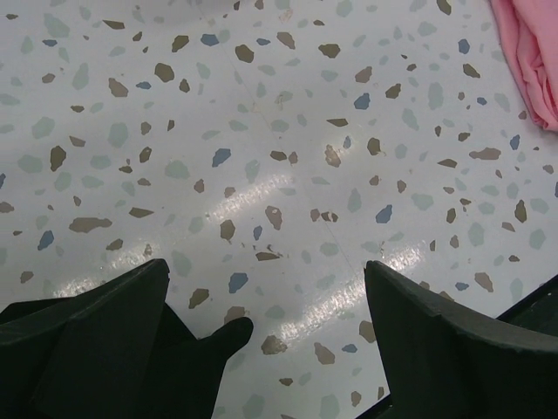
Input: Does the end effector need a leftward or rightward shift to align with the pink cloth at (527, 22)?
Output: Should be right.
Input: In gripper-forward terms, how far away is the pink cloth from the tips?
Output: About 25.5 centimeters.
